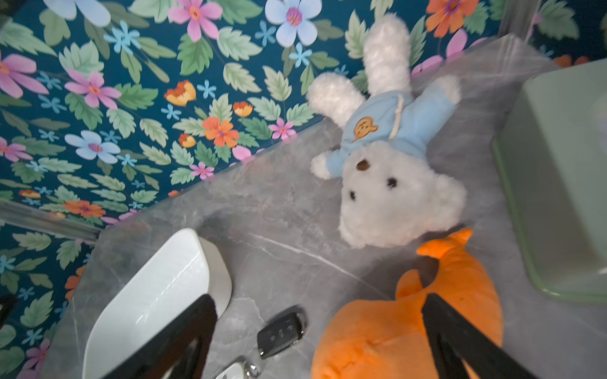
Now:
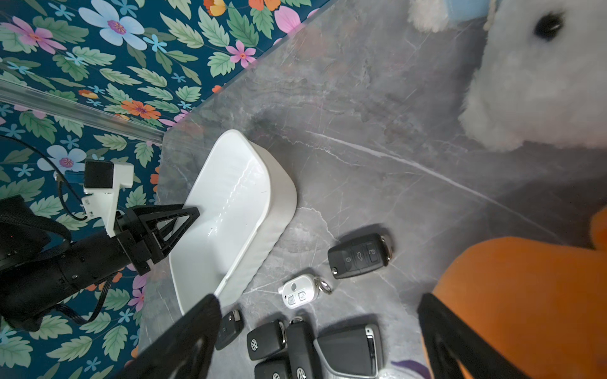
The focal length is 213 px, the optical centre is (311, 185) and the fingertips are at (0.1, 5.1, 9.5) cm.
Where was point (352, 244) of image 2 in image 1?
[276, 324]
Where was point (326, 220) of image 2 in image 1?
[258, 307]
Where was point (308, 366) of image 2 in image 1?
out of view
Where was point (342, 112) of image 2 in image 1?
[275, 220]
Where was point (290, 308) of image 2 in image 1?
out of view
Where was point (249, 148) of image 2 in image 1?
[198, 245]
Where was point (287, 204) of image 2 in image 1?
[221, 296]
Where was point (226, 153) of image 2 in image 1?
[174, 250]
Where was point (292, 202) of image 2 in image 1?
[226, 294]
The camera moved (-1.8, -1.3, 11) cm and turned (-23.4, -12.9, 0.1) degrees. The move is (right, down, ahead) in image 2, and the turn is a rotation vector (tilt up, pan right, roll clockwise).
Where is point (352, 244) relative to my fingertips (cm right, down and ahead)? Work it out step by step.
Same point in image 1: (276, 324)
Lens distortion: small
With the camera's turn undone = (276, 324) rotated by (23.4, 12.9, -0.1) degrees = (327, 221)
Parallax in x = 327 - 352 = -25 px
Pixels from centre = 327 - 311 = 16 px
Depth = (focal length * move right - pixels from centre * move ahead) / parallax = (213 * (-1.8) - 16 * 11) / (-25) = (-383.4 - 176) / (-25) = -559.4 / (-25) = 22.4 cm
Right of the camera: about 4.4 cm
Down from the camera: about 5.9 cm
Offset = (right, down, depth) - fingertips = (4.4, 5.9, 22.4) - (0.1, 5.1, 9.5) = (4.3, 0.8, 12.9) cm
Between the fingers? no
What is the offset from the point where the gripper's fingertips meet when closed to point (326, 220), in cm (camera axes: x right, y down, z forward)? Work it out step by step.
Same point in image 1: (258, 307)
Lens distortion: small
With the camera's turn undone = (258, 307) rotated by (23.4, 12.9, -0.1) degrees = (311, 207)
Parallax in x = 311 - 326 = -15 px
Pixels from centre = 311 - 311 = 0 px
Depth = (focal length * move right - pixels from centre * move ahead) / parallax = (213 * (-1.8) - 0 * 11) / (-15) = (-383.4 - 0) / (-15) = -383.4 / (-15) = 25.6 cm
Right of the camera: about 1.8 cm
Down from the camera: about 3.9 cm
Offset = (right, down, depth) - fingertips = (1.8, 3.9, 25.6) - (0.1, 5.1, 9.5) = (1.7, -1.2, 16.1) cm
Between the fingers? no
